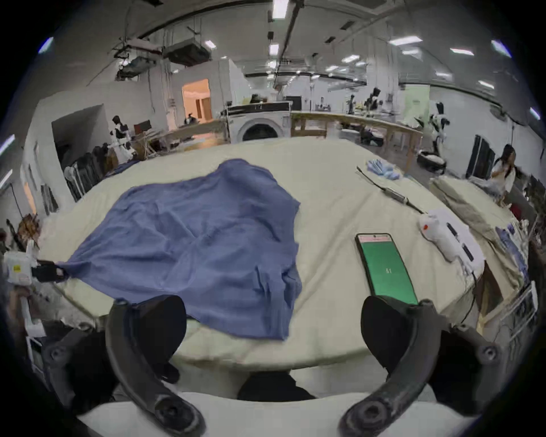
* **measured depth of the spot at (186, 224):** 12 in
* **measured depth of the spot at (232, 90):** 186 in
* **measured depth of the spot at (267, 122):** 53 in
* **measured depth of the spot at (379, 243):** 10 in
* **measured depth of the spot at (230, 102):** 92 in
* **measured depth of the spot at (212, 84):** 170 in
